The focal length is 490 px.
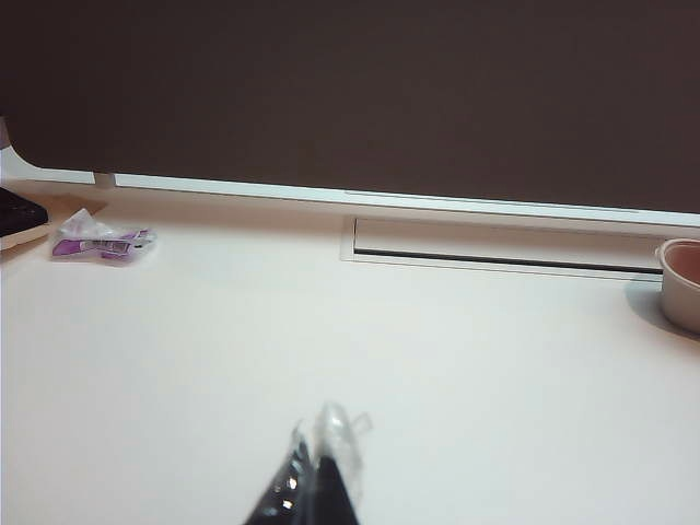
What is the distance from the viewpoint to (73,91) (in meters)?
0.565

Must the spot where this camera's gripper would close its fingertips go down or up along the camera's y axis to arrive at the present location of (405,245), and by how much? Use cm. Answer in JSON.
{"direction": "up", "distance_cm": 5.8}

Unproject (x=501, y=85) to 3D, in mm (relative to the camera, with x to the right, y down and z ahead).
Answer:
(156, -195, 547)

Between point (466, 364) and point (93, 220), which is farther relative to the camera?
point (93, 220)

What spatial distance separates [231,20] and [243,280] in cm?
27.6

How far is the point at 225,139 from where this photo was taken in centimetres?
59.2

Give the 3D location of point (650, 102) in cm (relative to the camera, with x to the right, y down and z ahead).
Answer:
(32.1, -17.9, 55.1)

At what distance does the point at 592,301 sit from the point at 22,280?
511 millimetres

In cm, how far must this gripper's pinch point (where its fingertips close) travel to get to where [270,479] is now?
20.0

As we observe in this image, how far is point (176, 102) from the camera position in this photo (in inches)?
22.41

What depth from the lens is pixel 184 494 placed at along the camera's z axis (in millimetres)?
262

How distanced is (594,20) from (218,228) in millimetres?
450

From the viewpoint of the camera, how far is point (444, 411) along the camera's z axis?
1.073 feet

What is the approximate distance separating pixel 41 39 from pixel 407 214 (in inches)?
17.69

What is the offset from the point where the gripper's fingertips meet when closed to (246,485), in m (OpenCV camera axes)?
(-0.052, 0.082, 0.175)

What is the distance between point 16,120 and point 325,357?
49.8cm

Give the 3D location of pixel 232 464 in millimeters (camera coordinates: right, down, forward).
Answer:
(-72, 113, 281)

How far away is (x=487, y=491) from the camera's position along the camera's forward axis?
0.275m

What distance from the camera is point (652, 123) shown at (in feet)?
1.850

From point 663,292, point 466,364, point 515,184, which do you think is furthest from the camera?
point 515,184

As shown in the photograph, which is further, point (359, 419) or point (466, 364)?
point (466, 364)

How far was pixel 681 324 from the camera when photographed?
16.90 inches

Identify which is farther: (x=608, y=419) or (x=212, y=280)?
(x=212, y=280)

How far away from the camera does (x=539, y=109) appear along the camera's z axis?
22.03 inches

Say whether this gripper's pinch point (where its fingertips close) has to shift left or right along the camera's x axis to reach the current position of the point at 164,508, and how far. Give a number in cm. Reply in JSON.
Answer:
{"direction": "left", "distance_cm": 9.0}

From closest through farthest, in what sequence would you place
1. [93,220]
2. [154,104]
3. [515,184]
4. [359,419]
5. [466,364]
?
[359,419] → [466,364] → [93,220] → [154,104] → [515,184]

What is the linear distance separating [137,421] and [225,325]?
10.6cm
